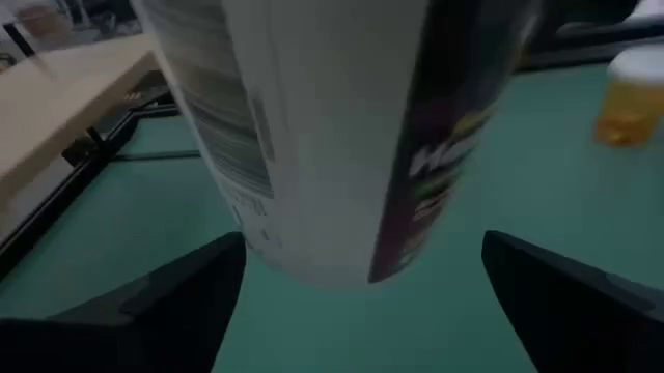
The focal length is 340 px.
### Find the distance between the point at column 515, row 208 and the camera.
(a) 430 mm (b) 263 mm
(b)

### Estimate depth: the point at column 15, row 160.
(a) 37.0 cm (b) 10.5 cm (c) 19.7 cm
(c)

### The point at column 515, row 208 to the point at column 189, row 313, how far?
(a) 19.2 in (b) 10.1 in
(b)

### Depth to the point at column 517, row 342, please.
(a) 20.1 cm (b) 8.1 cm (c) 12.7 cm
(a)

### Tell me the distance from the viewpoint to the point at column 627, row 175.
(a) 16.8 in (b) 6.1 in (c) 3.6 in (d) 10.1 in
(d)

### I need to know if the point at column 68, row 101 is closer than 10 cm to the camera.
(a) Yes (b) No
(b)

